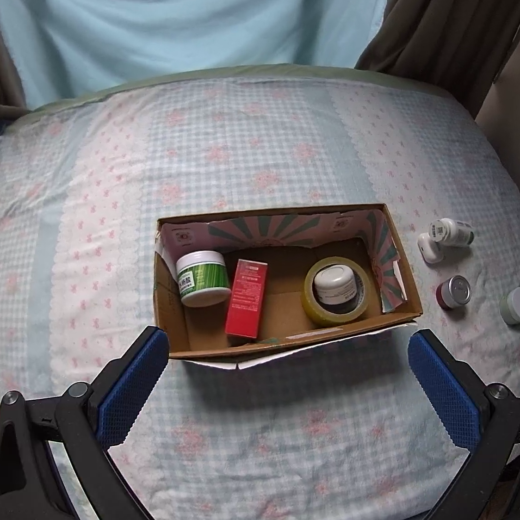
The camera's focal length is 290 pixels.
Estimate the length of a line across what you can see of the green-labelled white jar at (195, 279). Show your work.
Actual size: about 6.6 cm
Edges: (177, 283), (227, 274)
Size in the image = sqrt((227 - 177)^2 + (283 - 274)^2) = 51 px
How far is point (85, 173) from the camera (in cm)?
45.9
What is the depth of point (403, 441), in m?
0.328
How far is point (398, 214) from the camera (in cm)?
50.3
